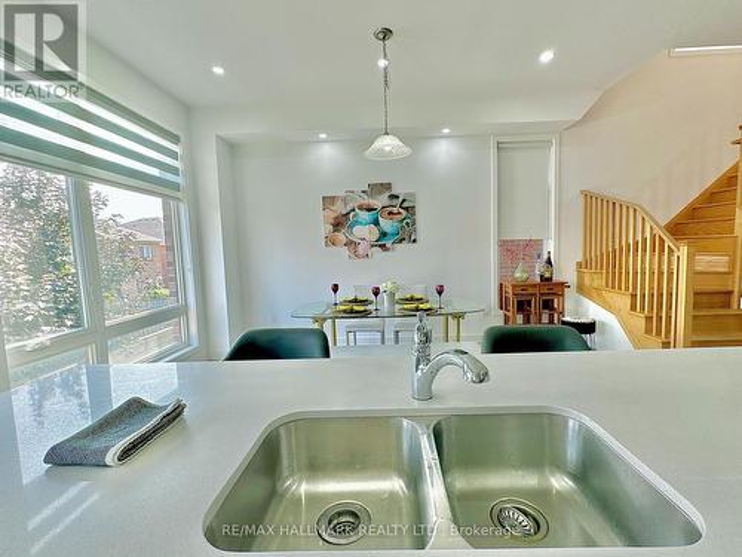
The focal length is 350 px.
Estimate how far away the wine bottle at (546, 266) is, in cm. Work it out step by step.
Endpoints: (548, 251), (548, 281)
True size ≈ 36.0 cm
Size in pixels = 281 − 251 = 30 px
Distance = focal length × true size ÷ size in pixels = 350 × 36.0 ÷ 30 = 420.0 cm
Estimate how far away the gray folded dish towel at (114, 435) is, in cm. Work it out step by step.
Endpoints: (67, 466), (178, 399)
True size ≈ 27.0 cm
Size in pixels = √((178 − 67)² + (466 − 399)²) = 130 px
Distance = focal length × true size ÷ size in pixels = 350 × 27.0 ÷ 130 = 72.7 cm
